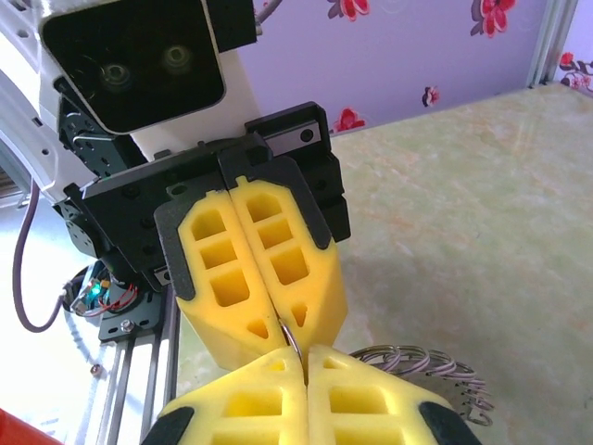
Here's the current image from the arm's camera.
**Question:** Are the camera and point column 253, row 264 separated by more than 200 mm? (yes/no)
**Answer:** no

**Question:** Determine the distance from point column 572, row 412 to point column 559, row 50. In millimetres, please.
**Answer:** 697

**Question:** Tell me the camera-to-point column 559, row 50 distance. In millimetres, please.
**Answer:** 690

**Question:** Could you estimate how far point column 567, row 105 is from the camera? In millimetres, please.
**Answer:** 607

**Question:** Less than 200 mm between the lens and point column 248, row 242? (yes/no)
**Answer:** yes

